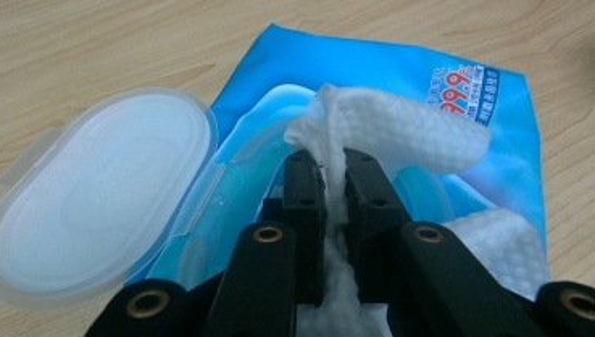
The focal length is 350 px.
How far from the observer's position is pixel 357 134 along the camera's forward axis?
11.0 centimetres

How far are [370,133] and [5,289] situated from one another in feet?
0.578

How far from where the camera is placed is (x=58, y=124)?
8.02 inches

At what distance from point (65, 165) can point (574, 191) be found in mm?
274

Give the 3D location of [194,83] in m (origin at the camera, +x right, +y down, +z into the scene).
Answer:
(-0.066, -0.054, 0.221)

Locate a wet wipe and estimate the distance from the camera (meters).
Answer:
(389, 131), 0.107 meters

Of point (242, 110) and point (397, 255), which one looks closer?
point (397, 255)

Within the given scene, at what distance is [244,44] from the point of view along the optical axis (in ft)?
0.785

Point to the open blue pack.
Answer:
(471,110)

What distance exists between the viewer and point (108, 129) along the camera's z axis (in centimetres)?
20.2

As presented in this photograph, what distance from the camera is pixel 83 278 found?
160 mm

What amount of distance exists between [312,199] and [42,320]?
14.6 cm

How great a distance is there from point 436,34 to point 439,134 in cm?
17.3

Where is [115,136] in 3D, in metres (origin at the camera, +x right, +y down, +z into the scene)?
(-0.105, -0.019, 0.200)

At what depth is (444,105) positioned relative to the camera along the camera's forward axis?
13.0 centimetres

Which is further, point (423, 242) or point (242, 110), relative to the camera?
point (242, 110)

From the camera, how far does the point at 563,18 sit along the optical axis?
0.254 metres

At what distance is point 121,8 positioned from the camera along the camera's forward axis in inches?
10.17

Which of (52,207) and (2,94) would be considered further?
(2,94)
